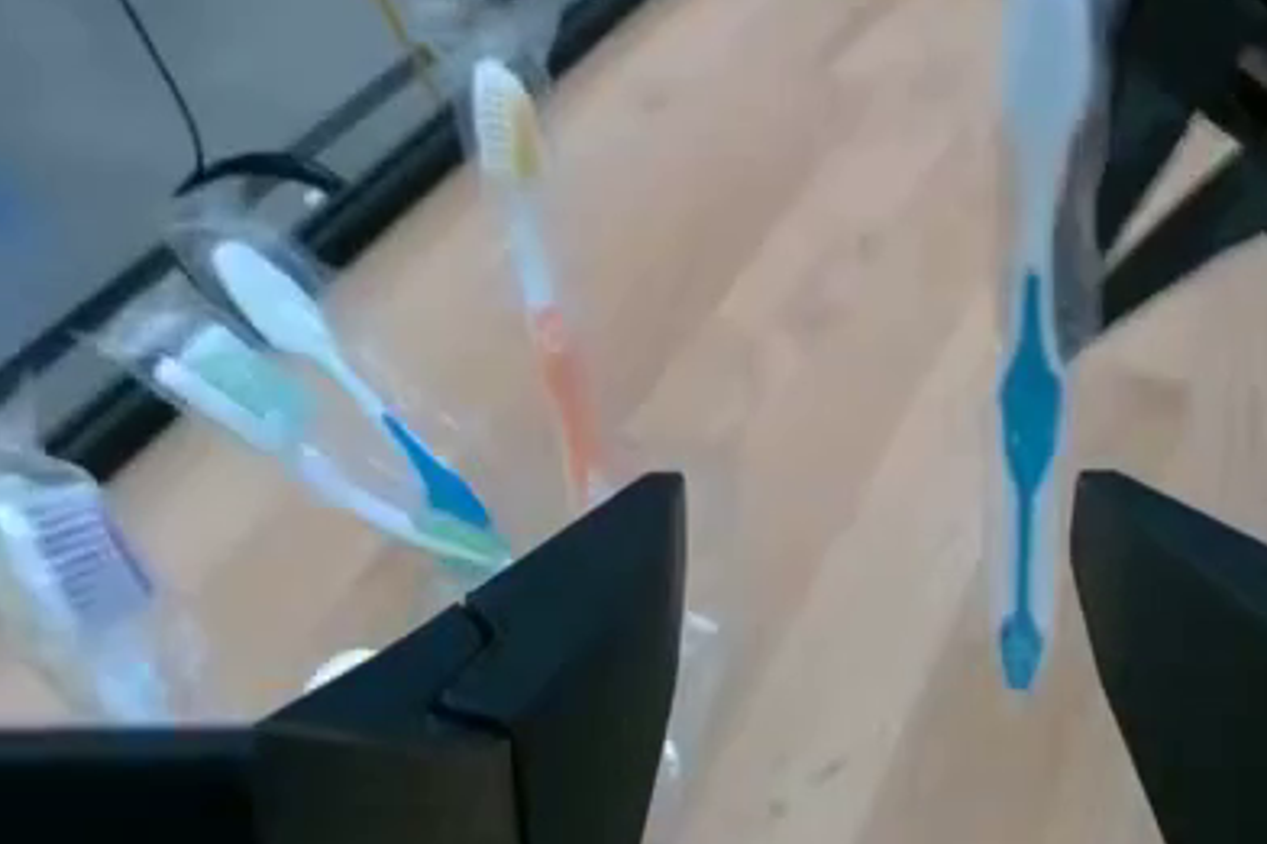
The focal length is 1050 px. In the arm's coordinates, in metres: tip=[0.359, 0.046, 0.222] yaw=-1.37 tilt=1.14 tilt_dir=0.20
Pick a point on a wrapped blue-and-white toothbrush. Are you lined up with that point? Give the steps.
Wrapped blue-and-white toothbrush: at (1029, 315)
Where the gripper would land if lowered vertically: below the picture
Offset right in the picture ≈ 0.035 m
Offset up in the picture ≈ 0.073 m
Picture right, in the arm's axes = (cos(yaw), sin(yaw)) = (cos(-1.37), sin(-1.37)) = (0.199, -0.980)
Picture up, in the arm's axes = (-sin(yaw), cos(yaw)) = (0.980, 0.199)
Move = offset right × picture right + offset up × picture up = 0.035 × (0.199, -0.980) + 0.073 × (0.980, 0.199) = (0.079, -0.020) m
Target = tip + move = (0.359, 0.046) + (0.079, -0.020) = (0.438, 0.026) m
Length of the move = √(0.079² + (-0.020)²) = 0.081 m
Lined up (within 0.02 m)? 0.081 ≥ 0.02, so no
